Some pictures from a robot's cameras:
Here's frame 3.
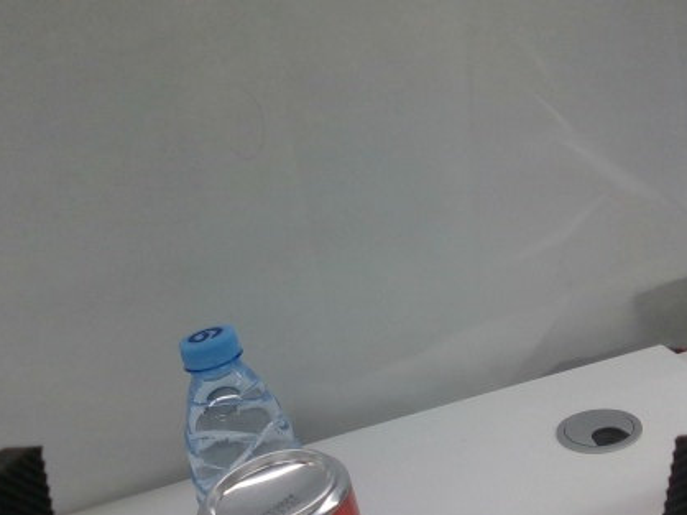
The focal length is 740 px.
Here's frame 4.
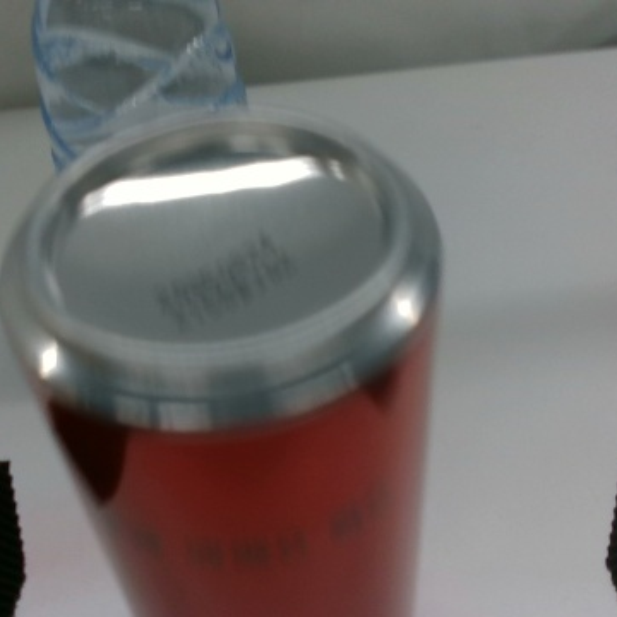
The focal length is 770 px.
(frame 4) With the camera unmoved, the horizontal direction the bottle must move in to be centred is right.
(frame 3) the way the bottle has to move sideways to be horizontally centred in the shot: right.
